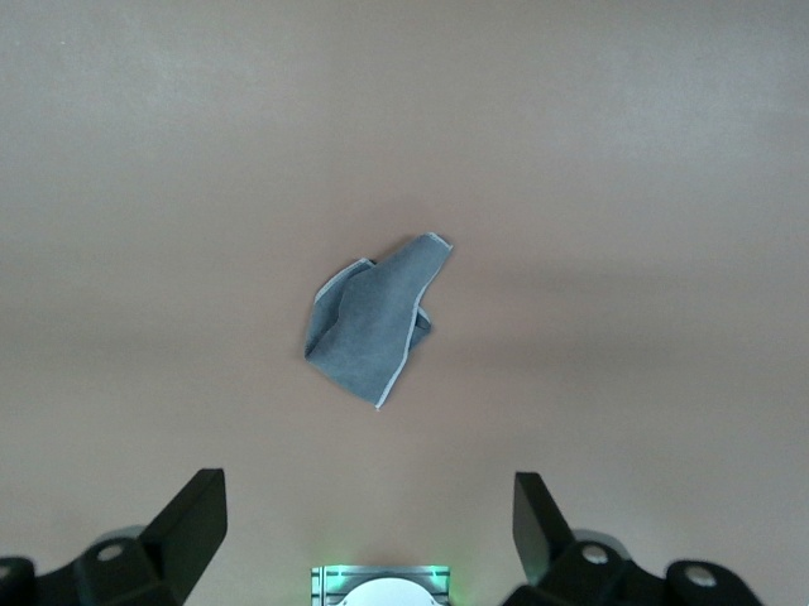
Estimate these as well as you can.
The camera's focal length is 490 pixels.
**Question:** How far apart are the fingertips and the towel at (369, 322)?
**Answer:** ~0.392 m.

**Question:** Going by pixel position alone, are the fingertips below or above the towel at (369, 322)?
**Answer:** Below.

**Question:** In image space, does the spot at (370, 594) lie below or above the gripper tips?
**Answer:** Below.

